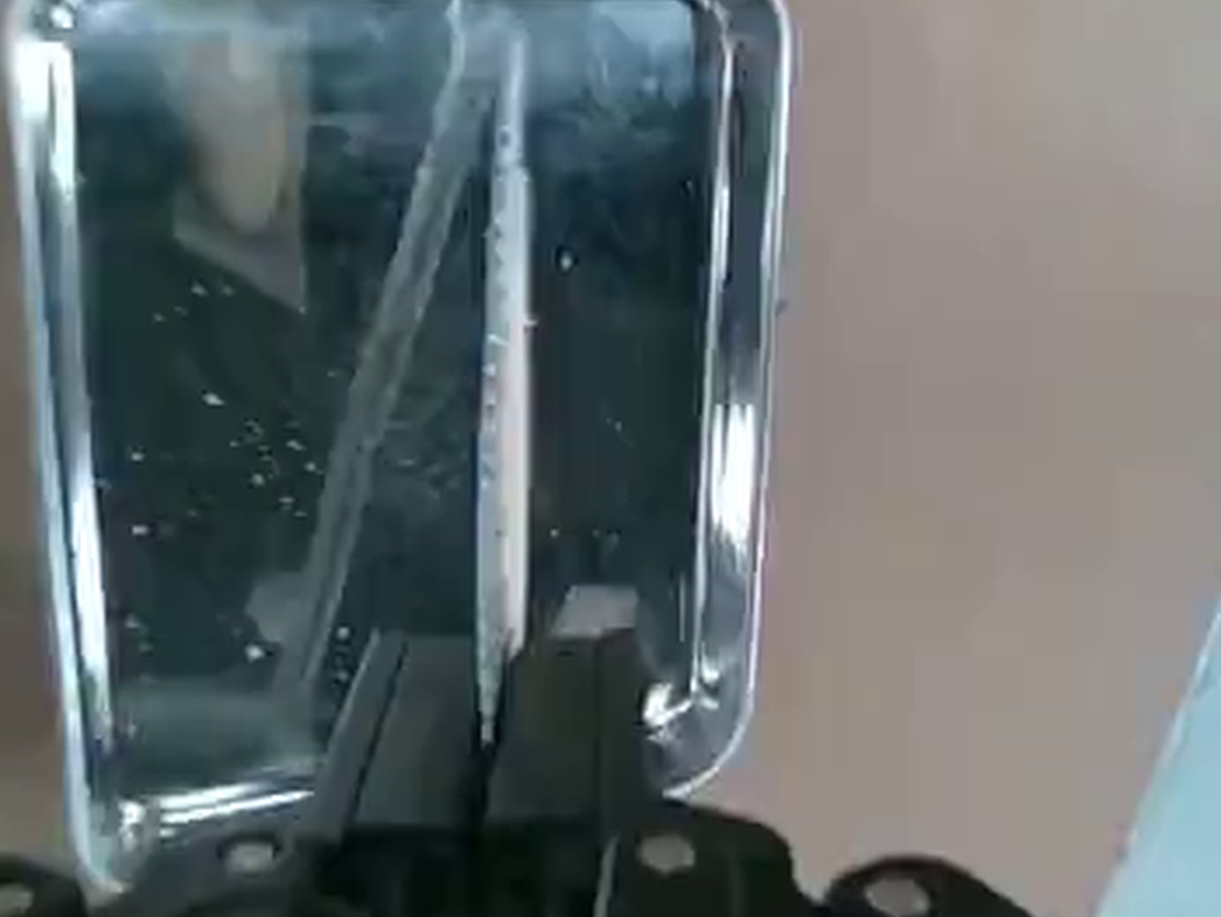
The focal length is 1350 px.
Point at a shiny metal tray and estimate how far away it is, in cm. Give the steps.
Position in the image: (406, 221)
Edges: (35, 415), (765, 358)
Size in the image = √((765 − 35)² + (415 − 358)²) = 732 px
True size ≈ 21.3 cm
Distance = focal length × true size ÷ size in the image = 1350 × 21.3 ÷ 732 = 39.3 cm
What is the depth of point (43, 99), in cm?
33.6
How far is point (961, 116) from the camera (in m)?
0.433
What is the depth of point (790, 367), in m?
0.433
